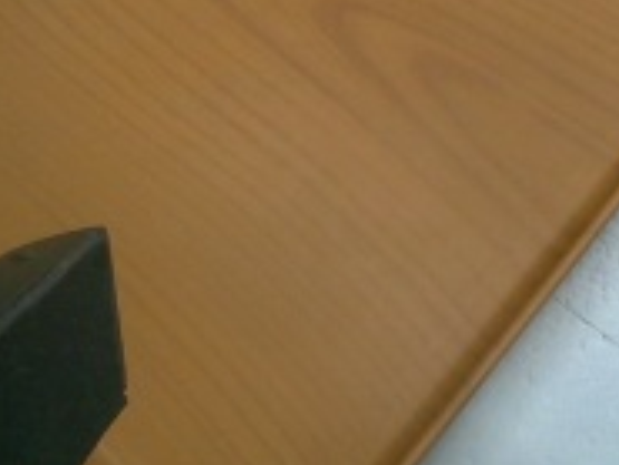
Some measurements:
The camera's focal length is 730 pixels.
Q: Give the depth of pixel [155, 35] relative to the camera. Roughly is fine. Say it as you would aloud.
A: nine inches
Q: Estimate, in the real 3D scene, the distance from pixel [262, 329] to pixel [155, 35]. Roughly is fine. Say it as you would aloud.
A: four inches
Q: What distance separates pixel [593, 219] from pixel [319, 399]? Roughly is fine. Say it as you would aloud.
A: three inches
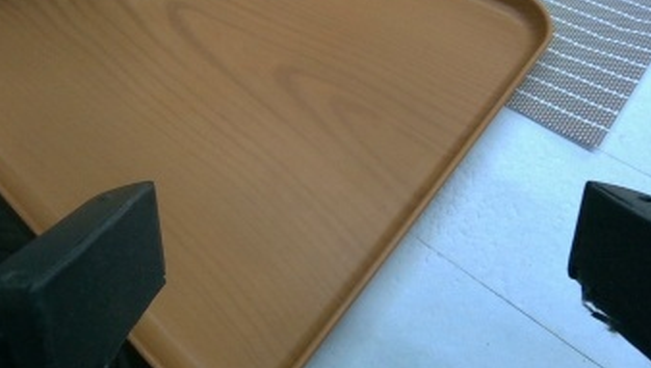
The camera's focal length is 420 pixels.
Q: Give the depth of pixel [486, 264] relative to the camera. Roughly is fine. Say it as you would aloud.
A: seven inches
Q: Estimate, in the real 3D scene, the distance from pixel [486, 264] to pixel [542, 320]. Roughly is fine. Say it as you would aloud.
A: one inch
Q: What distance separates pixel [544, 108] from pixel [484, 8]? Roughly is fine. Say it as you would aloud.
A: three inches
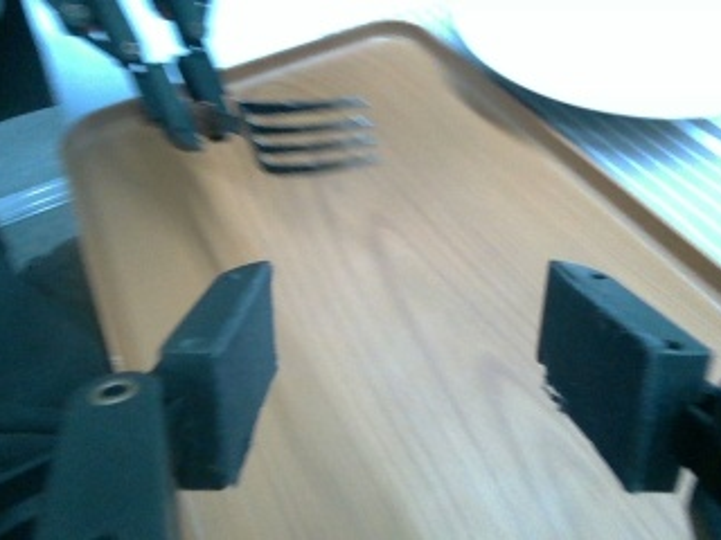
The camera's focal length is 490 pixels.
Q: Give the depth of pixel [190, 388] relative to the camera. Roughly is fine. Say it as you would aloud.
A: three inches
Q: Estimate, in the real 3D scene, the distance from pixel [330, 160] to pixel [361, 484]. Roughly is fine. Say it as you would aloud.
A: seven inches
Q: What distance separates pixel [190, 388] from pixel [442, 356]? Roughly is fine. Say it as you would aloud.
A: six inches
